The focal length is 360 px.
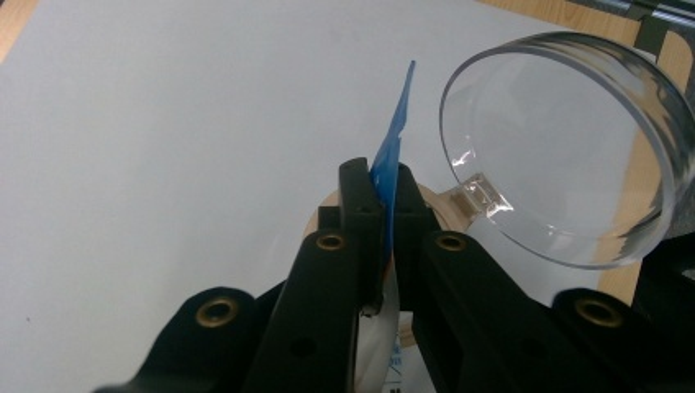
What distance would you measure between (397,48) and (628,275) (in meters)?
0.242

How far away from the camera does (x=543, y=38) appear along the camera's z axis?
0.326 feet

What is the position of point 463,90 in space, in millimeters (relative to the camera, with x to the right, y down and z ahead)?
(42, -38, 128)

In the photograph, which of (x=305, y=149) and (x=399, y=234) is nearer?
(x=399, y=234)

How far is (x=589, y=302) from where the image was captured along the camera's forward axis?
0.063m

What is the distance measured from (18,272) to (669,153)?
1.231 feet

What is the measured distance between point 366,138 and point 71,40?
0.267 metres

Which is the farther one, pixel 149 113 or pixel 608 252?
pixel 149 113

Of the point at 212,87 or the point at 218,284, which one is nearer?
the point at 218,284

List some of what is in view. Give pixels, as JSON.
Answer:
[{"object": "dish", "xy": [566, 148]}]

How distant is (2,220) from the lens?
0.896 ft

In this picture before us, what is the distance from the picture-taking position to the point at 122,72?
0.964 ft

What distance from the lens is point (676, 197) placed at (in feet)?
0.275

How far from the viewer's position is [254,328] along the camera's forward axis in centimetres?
6.1

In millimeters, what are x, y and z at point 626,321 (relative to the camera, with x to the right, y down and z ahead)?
(47, 21, 59)

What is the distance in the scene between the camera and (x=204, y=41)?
11.69 inches

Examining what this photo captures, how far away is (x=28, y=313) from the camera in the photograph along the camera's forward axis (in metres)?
0.259

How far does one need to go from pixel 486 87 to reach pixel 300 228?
17.3 cm
